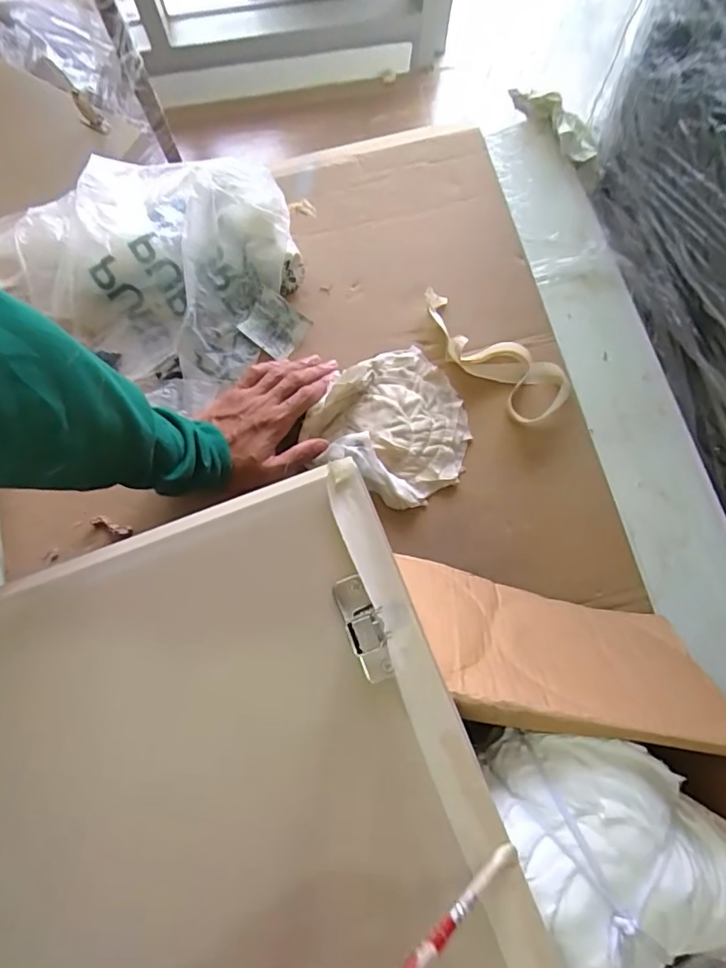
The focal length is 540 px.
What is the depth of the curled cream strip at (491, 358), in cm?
57.6
